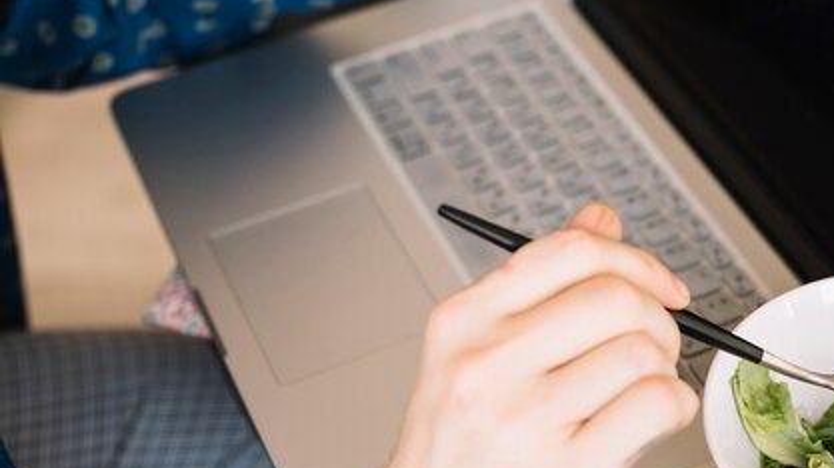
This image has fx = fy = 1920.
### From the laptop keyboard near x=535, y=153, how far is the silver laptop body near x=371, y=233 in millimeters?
82 millimeters

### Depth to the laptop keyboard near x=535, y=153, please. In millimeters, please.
827 millimeters

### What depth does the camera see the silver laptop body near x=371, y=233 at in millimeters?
793 millimeters

